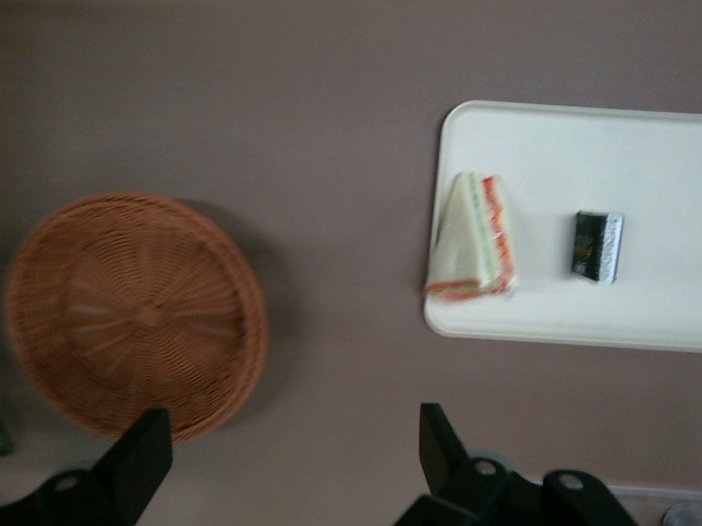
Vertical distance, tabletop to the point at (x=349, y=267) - 0 millimetres
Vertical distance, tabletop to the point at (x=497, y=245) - 74 millimetres
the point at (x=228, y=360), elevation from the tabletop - 17 millimetres
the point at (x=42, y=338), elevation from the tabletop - 35 millimetres
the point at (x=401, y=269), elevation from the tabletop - 0 millimetres
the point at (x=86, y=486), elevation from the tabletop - 412 millimetres
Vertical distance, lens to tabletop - 498 millimetres
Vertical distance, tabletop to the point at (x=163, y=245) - 15 millimetres
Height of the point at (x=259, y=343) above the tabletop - 57 millimetres
